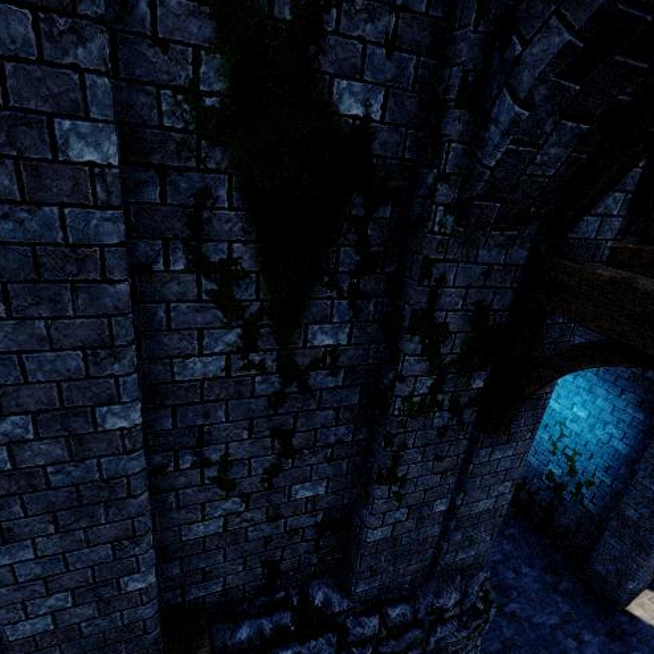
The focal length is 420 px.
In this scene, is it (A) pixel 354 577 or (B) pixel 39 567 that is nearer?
(B) pixel 39 567

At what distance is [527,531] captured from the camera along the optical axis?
984 centimetres

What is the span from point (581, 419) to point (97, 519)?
934cm

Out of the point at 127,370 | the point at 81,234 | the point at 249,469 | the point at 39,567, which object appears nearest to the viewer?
the point at 81,234

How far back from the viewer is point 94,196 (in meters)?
2.08

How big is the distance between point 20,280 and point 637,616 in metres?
11.4

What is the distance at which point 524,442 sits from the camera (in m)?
4.39

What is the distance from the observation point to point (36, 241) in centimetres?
205

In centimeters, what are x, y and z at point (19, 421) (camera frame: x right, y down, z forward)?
(-172, 54, 229)

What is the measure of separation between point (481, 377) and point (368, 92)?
2.39 meters

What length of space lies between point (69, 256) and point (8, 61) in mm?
793

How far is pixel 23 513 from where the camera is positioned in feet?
8.16

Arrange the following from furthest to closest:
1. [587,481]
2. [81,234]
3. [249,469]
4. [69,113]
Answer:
[587,481] → [249,469] → [81,234] → [69,113]

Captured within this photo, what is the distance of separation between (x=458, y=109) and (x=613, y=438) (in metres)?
8.25

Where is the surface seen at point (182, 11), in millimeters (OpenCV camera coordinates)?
(-717, -1536, 2224)

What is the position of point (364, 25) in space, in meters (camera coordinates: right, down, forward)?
(0.21, -1.70, 2.59)

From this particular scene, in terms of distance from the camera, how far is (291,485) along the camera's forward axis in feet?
12.1

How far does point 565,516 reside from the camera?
925 centimetres

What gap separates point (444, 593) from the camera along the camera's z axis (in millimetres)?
4719

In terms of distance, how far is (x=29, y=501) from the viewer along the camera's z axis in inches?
97.6

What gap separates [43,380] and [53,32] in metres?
1.62

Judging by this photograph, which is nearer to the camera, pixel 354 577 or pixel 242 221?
pixel 242 221

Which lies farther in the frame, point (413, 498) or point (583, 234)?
point (413, 498)
